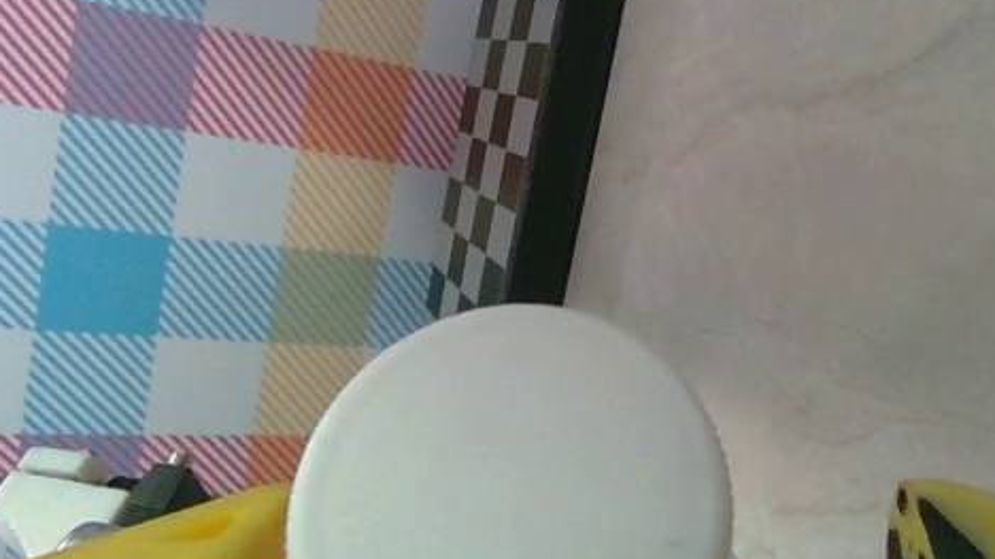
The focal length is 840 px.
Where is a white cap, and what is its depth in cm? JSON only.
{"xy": [513, 513], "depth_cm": 6.5}
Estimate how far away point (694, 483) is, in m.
0.07
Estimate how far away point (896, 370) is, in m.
0.33
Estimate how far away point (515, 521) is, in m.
0.07
